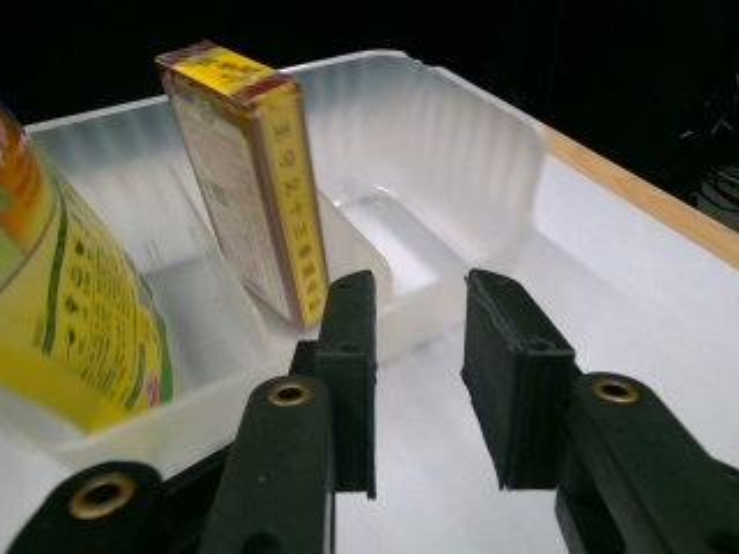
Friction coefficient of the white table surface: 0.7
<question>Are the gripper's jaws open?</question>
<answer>Yes, they're open.</answer>
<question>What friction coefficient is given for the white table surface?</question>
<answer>The white table surface is given a friction coefficient of 0.7.</answer>
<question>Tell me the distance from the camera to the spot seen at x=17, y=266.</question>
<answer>14 cm</answer>
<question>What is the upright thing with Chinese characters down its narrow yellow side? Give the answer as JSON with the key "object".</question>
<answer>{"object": "a small cardboard box"}</answer>
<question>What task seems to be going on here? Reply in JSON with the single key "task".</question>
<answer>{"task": "picking items out of a divided plastic container or placing them into it"}</answer>
